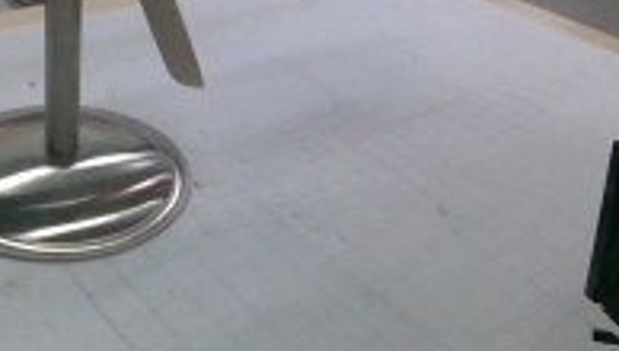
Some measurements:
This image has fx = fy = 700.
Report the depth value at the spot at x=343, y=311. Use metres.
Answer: 0.348 metres
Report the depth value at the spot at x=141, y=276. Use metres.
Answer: 0.336 metres
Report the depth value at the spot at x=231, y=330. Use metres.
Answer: 0.322 metres
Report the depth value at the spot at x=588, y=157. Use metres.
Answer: 0.530 metres
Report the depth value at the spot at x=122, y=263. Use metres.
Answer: 0.340 metres
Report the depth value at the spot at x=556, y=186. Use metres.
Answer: 0.486 metres
